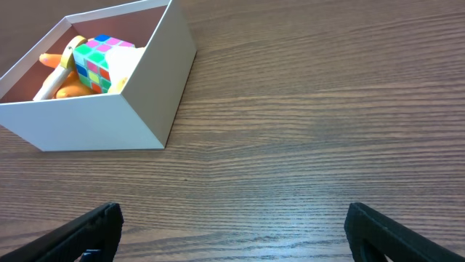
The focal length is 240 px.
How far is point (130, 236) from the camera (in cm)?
22.0
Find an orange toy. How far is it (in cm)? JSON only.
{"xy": [73, 88], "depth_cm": 29.9}
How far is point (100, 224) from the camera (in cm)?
8.1
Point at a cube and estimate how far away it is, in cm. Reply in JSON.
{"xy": [89, 53], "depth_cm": 28.3}
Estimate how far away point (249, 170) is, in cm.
23.4
